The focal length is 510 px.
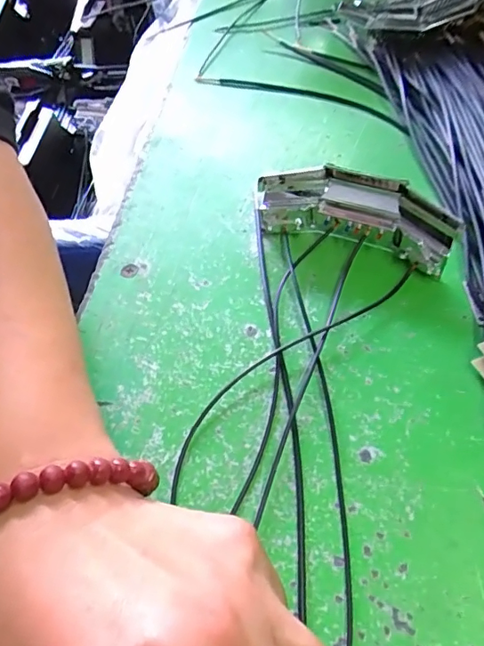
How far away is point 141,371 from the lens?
0.764ft

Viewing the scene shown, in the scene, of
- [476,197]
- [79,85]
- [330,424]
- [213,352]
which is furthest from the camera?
[79,85]

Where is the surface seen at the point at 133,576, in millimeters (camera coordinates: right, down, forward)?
(-29, 67, 135)

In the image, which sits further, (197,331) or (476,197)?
(476,197)

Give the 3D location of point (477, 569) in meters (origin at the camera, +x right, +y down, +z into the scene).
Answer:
(0.080, 0.084, 0.173)

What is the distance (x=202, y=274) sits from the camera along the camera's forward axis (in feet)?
0.868

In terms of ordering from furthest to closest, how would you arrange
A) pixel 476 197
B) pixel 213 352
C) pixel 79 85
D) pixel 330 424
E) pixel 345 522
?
pixel 79 85 > pixel 476 197 > pixel 213 352 > pixel 330 424 > pixel 345 522

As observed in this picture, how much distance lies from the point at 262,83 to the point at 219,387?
0.801 ft

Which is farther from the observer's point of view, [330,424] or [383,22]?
[383,22]

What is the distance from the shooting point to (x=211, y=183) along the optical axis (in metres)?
0.308

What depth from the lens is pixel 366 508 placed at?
189 millimetres

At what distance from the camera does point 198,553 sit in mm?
146

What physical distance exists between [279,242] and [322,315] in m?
0.053

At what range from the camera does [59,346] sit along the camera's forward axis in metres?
0.198

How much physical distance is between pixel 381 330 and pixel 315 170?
0.282 feet

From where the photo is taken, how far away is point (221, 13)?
0.424 meters

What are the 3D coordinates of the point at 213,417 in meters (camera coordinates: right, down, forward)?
(-0.012, 0.040, 0.218)

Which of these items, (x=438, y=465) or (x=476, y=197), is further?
(x=476, y=197)

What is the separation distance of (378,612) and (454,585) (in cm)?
2.7

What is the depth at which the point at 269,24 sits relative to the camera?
0.408 m

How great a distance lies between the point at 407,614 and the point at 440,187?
0.217 metres

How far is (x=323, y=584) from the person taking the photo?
6.93 inches

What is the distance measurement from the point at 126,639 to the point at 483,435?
0.150 m
